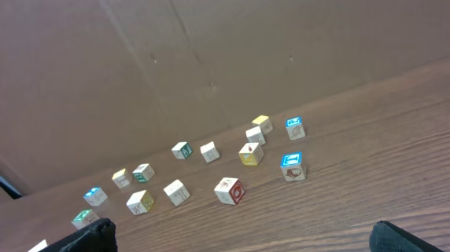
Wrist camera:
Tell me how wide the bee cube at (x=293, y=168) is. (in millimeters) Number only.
30
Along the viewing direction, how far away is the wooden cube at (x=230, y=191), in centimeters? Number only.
37.7
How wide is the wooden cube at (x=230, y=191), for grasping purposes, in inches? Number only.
1.6
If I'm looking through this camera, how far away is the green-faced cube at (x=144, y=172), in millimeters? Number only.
570
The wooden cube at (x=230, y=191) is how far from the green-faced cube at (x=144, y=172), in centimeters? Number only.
28.3
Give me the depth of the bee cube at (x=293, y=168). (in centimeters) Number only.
37.3
